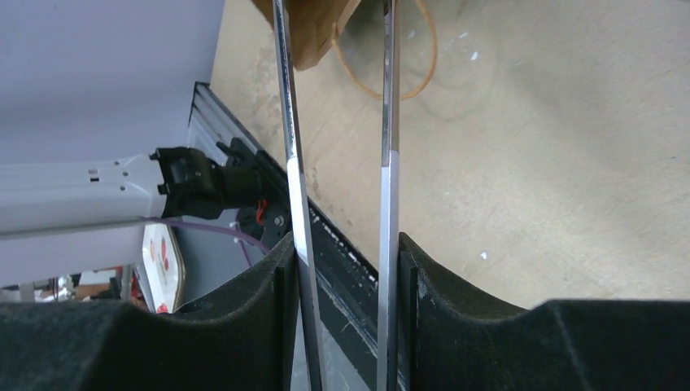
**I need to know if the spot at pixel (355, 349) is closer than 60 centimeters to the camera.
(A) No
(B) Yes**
B

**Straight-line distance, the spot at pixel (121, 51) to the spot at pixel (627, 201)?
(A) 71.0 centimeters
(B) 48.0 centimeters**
A

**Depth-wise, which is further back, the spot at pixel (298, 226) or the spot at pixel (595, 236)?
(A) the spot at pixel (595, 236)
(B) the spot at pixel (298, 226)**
A

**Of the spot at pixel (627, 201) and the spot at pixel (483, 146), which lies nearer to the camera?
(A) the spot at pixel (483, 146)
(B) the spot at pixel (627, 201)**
B

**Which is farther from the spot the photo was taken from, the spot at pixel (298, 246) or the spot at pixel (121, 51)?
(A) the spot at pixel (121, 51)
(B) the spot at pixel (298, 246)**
A

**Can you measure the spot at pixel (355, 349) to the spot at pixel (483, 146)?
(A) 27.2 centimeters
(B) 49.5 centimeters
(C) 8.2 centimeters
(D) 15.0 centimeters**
A

